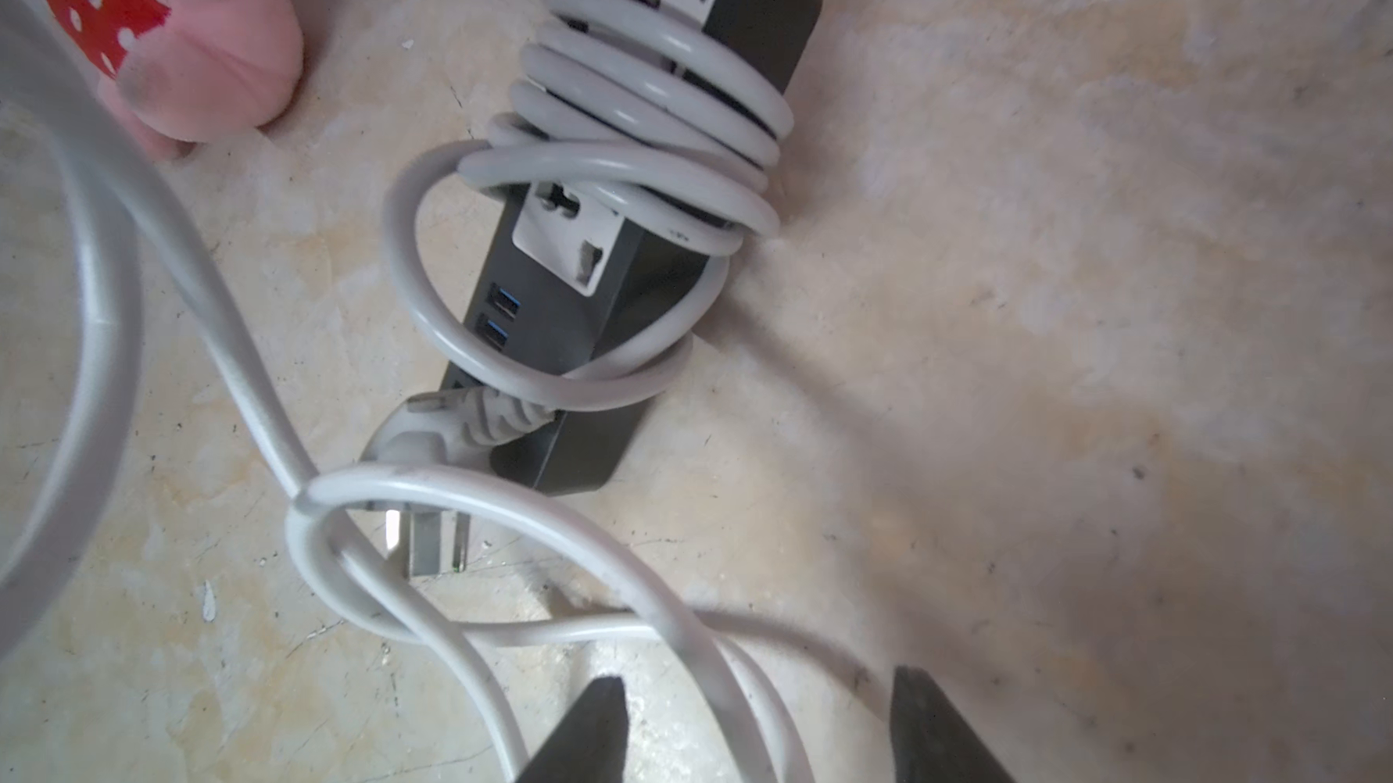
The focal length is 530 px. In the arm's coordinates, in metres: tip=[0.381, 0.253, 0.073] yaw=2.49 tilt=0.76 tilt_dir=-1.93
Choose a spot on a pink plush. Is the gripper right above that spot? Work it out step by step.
Pink plush: pixel (186, 30)
Going straight down, the gripper lands at: (756, 720)
Offset right in the picture ≈ -0.253 m
Offset up in the picture ≈ 0.230 m
Picture right, in the arm's axes = (cos(yaw), sin(yaw)) = (cos(2.49), sin(2.49)) = (-0.795, 0.606)
Picture up, in the arm's axes = (-sin(yaw), cos(yaw)) = (-0.606, -0.795)
Move = offset right × picture right + offset up × picture up = -0.253 × (-0.795, 0.606) + 0.230 × (-0.606, -0.795) = (0.062, -0.336) m
Goal = tip + move = (0.381, 0.253) + (0.062, -0.336) = (0.443, -0.083) m
Length of the move = √(0.062² + (-0.336)²) = 0.342 m
Lined up (within 0.02 m)? 0.342 ≥ 0.02, so no
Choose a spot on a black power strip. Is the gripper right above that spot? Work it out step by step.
Black power strip: pixel (551, 327)
Going straight down, the gripper lands at: (756, 720)
Offset right in the picture ≈ -0.062 m
Offset up in the picture ≈ 0.085 m
Picture right, in the arm's axes = (cos(yaw), sin(yaw)) = (cos(2.49), sin(2.49)) = (-0.795, 0.606)
Picture up, in the arm's axes = (-sin(yaw), cos(yaw)) = (-0.606, -0.795)
Move = offset right × picture right + offset up × picture up = -0.062 × (-0.795, 0.606) + 0.085 × (-0.606, -0.795) = (-0.002, -0.105) m
Goal = tip + move = (0.381, 0.253) + (-0.002, -0.105) = (0.379, 0.148) m
Length of the move = √((-0.002)² + (-0.105)²) = 0.105 m
Lined up (within 0.02 m)? 0.105 ≥ 0.02, so no
